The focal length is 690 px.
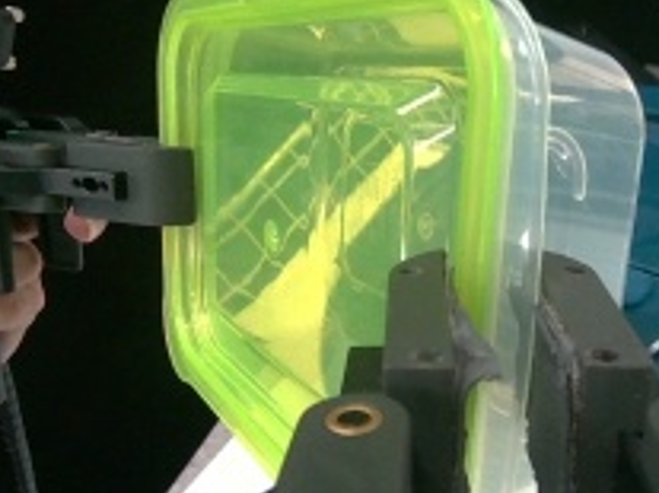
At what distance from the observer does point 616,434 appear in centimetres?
7.1

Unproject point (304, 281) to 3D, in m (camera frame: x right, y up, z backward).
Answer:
(-0.006, -0.010, -0.196)

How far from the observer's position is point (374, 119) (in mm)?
168

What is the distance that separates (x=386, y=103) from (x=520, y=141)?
0.081 metres

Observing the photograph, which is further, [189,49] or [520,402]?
[189,49]

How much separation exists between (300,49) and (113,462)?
1.322m

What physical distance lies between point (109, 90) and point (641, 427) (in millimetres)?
1173

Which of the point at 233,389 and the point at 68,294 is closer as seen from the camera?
the point at 233,389

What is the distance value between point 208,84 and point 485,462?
15.0 centimetres

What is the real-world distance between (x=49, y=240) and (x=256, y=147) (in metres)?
0.121

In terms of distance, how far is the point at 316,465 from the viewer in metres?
0.061

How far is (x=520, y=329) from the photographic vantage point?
90 mm

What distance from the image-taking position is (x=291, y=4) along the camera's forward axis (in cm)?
16.1

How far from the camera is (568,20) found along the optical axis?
1484mm

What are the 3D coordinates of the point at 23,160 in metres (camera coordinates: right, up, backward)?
(-0.090, 0.025, -0.222)

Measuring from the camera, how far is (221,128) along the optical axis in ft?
0.684

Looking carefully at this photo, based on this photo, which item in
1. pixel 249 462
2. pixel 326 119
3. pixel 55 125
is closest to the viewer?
pixel 326 119

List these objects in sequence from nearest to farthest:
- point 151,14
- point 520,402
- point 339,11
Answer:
point 520,402 → point 339,11 → point 151,14

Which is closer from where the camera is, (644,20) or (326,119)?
(326,119)

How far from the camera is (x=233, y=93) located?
0.203 m

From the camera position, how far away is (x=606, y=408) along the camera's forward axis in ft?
0.233

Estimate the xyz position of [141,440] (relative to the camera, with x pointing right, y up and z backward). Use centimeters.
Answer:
(-35.4, -37.5, -138.0)

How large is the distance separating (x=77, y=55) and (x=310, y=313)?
1.031m
